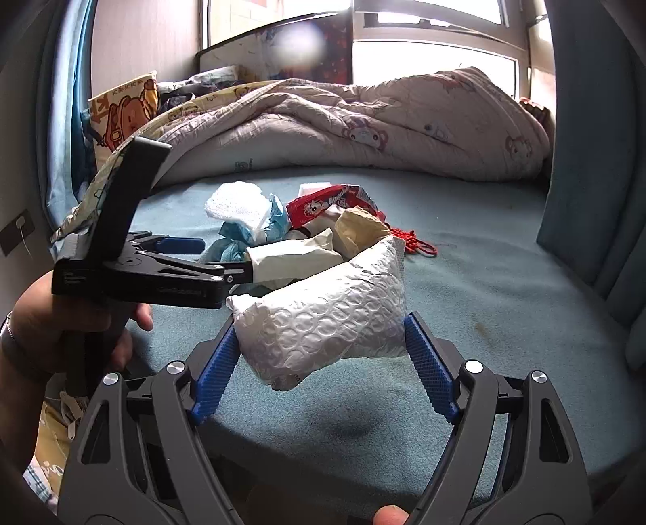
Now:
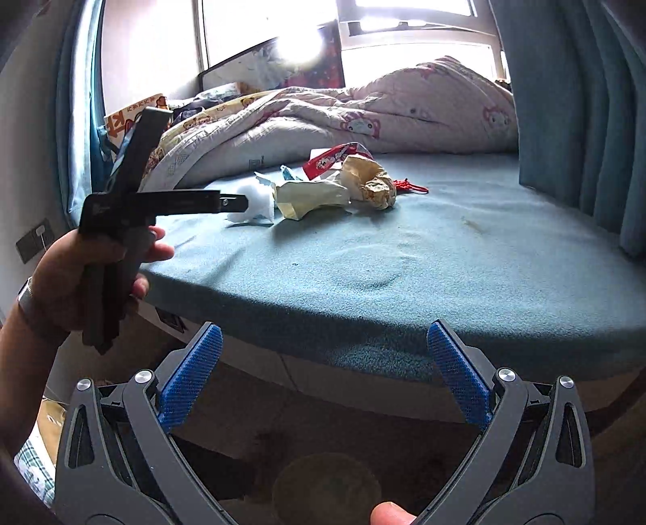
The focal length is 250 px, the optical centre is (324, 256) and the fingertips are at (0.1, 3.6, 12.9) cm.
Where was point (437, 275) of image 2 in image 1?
[427, 420]
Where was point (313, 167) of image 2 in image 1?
[300, 211]
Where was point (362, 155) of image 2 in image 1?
[364, 209]
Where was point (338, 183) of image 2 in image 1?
[329, 249]
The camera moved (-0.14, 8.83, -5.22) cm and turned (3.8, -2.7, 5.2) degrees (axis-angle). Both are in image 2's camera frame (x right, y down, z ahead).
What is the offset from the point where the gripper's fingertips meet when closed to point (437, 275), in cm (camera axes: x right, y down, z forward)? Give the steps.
Same point in image 1: (427, 420)
Lens distortion: too large to triangulate
Estimated depth ≈ 15.9 cm
Right of the camera ≈ 7.8 cm
Down from the camera ≈ 1.3 cm
From the fingertips = (right, down, depth) - fingertips = (7.8, 1.3, 15.9) - (0.1, 3.6, 12.9) = (7.7, -2.3, 3.0) cm
Would closing now pinch that exact spot? no
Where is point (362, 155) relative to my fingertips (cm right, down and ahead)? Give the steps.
Same point in image 1: (364, 209)
Lens distortion: too large to triangulate
Estimated depth ≈ 29.3 cm
Right of the camera ≈ 4.8 cm
Down from the camera ≈ -12.6 cm
From the fingertips = (right, down, depth) - fingertips = (4.8, -12.6, 29.3) - (0.1, 3.6, 12.9) = (4.7, -16.2, 16.4) cm
Would closing now pinch that exact spot? no
